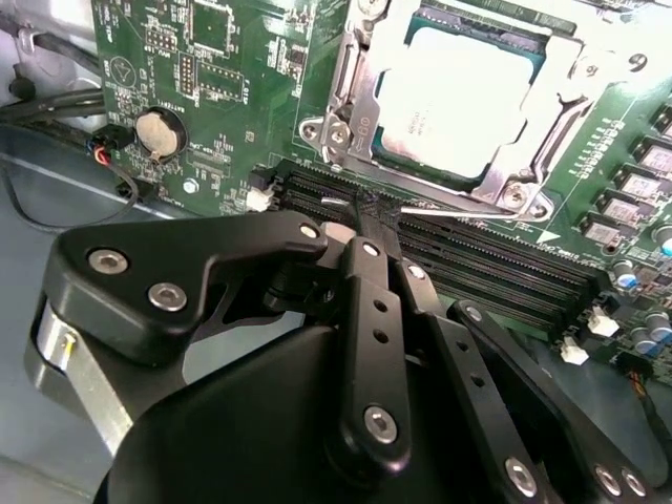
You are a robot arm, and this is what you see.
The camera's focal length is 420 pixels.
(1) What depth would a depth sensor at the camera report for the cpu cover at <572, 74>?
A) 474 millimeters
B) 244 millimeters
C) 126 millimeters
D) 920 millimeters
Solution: C
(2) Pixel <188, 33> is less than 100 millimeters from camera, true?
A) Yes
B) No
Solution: B
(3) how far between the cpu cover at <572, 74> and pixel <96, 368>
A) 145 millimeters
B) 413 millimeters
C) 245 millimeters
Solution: A
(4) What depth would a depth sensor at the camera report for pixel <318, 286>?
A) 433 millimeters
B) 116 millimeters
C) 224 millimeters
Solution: B
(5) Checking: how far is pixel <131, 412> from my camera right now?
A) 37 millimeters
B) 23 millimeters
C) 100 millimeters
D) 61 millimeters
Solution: D
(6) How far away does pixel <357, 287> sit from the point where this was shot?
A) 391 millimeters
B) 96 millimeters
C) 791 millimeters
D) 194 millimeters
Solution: B
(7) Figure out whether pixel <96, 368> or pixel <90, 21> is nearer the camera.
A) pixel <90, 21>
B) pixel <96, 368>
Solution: B
